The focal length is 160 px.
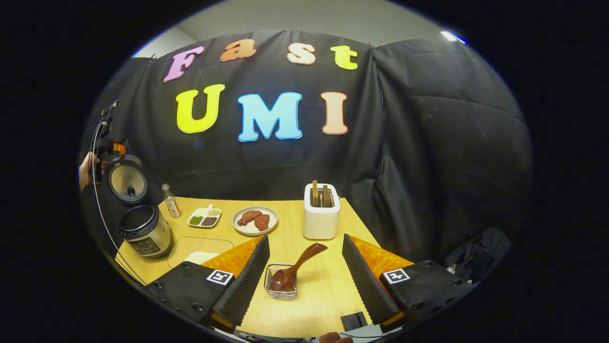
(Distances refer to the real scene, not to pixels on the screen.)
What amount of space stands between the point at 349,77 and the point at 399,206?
1.052 metres

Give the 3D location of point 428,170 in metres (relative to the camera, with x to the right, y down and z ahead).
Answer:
(0.679, -0.026, 0.638)

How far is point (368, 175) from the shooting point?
3.448 feet

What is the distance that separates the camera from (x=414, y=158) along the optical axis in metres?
0.735

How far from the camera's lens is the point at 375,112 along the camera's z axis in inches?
35.84

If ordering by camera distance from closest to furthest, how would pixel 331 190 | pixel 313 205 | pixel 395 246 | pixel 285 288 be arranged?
pixel 285 288 → pixel 313 205 → pixel 331 190 → pixel 395 246

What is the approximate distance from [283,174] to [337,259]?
2.189 feet

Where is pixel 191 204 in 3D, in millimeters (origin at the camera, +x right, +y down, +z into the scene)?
(-700, 210, 721)

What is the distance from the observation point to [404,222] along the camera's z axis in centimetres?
79.2

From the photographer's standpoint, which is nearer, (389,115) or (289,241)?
(289,241)

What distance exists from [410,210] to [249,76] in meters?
1.357

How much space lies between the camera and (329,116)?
899mm

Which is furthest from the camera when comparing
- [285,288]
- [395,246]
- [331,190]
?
[395,246]

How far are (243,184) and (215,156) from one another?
0.264 m

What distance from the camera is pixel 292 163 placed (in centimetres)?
94.7

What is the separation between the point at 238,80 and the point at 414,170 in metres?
1.206

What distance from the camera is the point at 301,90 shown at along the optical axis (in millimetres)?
800

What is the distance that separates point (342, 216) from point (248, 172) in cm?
60.7

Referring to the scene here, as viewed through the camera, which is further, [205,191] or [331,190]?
[205,191]

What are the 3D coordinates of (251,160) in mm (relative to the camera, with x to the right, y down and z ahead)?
(-325, -95, 865)

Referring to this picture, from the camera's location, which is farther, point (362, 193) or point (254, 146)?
point (362, 193)

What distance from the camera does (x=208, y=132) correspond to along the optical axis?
28.42 inches

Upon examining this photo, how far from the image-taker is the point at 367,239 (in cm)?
50.5
